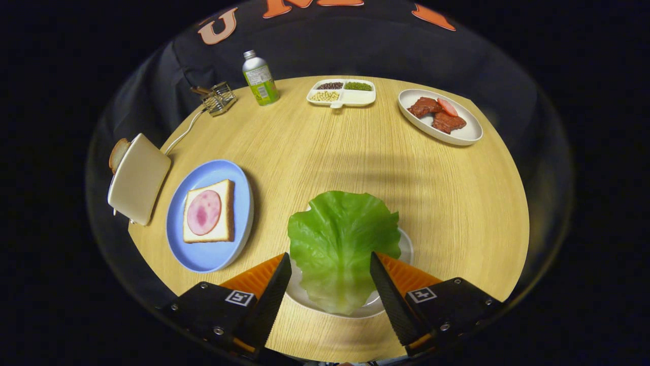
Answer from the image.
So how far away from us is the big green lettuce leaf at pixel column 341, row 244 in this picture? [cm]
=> 13.3 centimetres
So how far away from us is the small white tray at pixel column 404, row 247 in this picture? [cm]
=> 16.8 centimetres
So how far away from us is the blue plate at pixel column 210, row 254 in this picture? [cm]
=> 18.4 centimetres
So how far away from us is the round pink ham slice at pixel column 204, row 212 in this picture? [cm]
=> 19.8 centimetres
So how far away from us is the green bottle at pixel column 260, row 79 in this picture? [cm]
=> 28.3 centimetres
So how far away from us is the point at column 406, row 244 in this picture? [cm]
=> 16.8 centimetres
